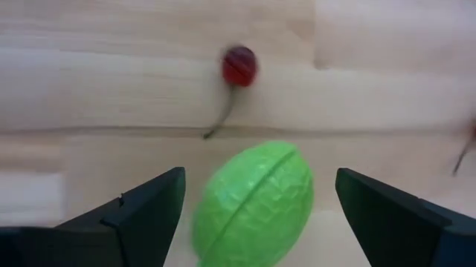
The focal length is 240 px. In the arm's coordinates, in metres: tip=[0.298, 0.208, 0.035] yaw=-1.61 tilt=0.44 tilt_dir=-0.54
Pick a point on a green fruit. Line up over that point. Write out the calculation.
Green fruit: pixel (255, 206)
Going straight down, the gripper lands at: (262, 177)
Offset right in the image ≈ -0.005 m
Offset up in the image ≈ -0.011 m
Image right, in the arm's axes = (cos(yaw), sin(yaw)) = (cos(-1.61), sin(-1.61)) = (-0.039, -0.999)
Image up, in the arm's axes = (-sin(yaw), cos(yaw)) = (0.999, -0.039)
Move = offset right × image right + offset up × image up = -0.005 × (-0.039, -0.999) + (-0.011) × (0.999, -0.039) = (-0.011, 0.005) m
Goal = tip + move = (0.298, 0.208) + (-0.011, 0.005) = (0.287, 0.213) m
Length of the move = √((-0.011)² + 0.005²) = 0.012 m
Lined up to begin with (within 0.02 m)? 0.012 < 0.02, so yes
